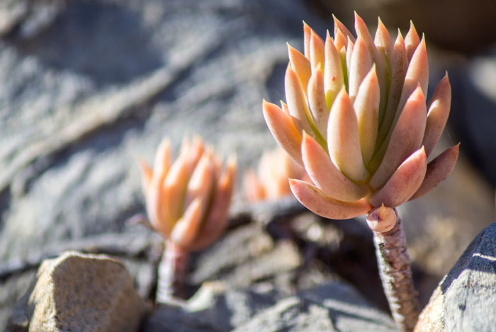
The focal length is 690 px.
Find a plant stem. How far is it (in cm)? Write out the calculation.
Location: (171, 272)
Edges: (166, 301), (176, 244)
Size in pixels = √((176 − 166)² + (301 − 244)²) = 58 px
True size ≈ 1.8 cm
Depth = focal length × true size / size in pixels = 690 × 1.8 / 58 = 21.4 cm
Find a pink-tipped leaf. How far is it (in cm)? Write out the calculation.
Location: (402, 138)
Edges: (378, 188), (423, 93)
Size in pixels = √((423 − 378)² + (188 − 93)²) = 105 px
True size ≈ 2.3 cm
Depth = focal length × true size / size in pixels = 690 × 2.3 / 105 = 15.1 cm
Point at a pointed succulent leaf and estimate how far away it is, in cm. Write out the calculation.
Location: (394, 88)
Edges: (381, 143), (399, 31)
Size in pixels = √((399 − 381)² + (143 − 31)²) = 113 px
True size ≈ 2.6 cm
Depth = focal length × true size / size in pixels = 690 × 2.6 / 113 = 15.9 cm
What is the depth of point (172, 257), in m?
0.217
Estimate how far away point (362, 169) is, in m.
0.150
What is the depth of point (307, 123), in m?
0.157
